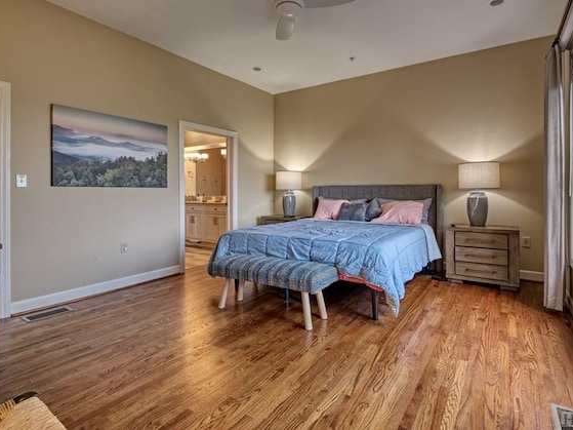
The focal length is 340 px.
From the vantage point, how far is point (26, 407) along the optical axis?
0.91 metres

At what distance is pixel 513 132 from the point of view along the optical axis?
3.92 m

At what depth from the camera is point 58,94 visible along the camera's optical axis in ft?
10.8

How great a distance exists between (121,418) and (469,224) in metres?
3.92

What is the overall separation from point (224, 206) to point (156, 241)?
2.30 metres

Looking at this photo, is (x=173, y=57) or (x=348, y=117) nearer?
(x=173, y=57)

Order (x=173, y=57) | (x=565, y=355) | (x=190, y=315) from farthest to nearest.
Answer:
(x=173, y=57) → (x=190, y=315) → (x=565, y=355)

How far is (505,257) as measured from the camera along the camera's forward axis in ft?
11.7

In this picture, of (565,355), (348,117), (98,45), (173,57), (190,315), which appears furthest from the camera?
(348,117)

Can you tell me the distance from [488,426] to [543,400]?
0.43 m

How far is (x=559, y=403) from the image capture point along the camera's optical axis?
1625 millimetres

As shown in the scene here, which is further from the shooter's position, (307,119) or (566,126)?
(307,119)

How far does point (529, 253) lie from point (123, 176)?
15.5ft

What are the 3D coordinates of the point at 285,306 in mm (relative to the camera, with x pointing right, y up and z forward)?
(-6, -837, 3122)

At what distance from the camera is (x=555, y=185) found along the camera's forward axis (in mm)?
2838

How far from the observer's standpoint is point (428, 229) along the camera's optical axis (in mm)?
3999

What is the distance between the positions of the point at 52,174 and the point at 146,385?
93.0 inches

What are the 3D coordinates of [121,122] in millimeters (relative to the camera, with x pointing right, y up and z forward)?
(-1787, 1001, 3773)

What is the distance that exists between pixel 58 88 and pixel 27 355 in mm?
2370

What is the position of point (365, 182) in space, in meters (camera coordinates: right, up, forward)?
(1.18, 0.49, 5.05)

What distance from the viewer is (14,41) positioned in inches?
118

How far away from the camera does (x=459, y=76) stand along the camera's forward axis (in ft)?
13.9
